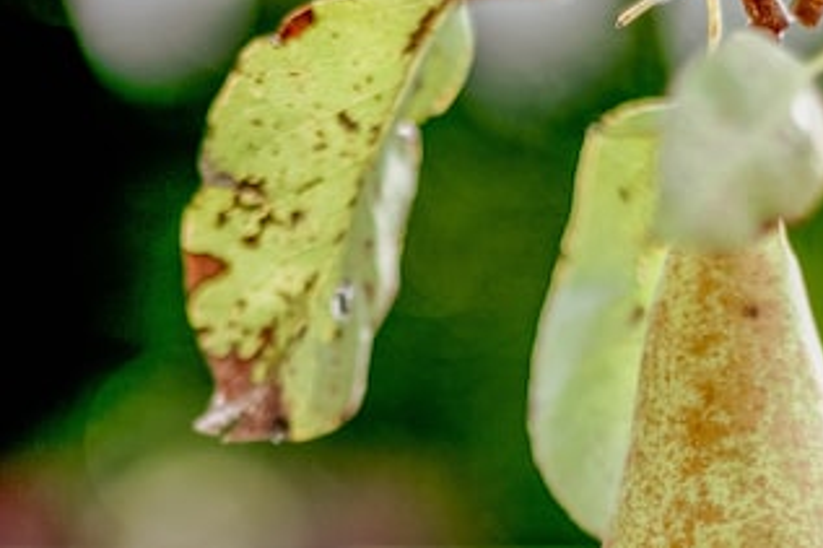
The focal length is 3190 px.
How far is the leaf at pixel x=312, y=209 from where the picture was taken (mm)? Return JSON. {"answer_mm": 468}
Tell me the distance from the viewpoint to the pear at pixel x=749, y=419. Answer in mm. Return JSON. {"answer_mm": 473}
